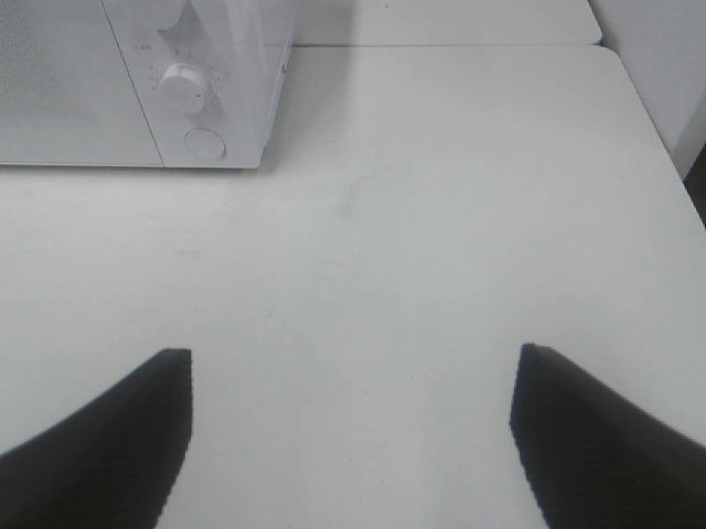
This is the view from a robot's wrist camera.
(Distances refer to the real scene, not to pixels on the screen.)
the spot at (359,101) to the spot at (89,55) dist	28.2 cm
the spot at (218,484) z-depth	35.0 cm
far object the spot at (523,157) vs the spot at (57,44)	the spot at (523,157)
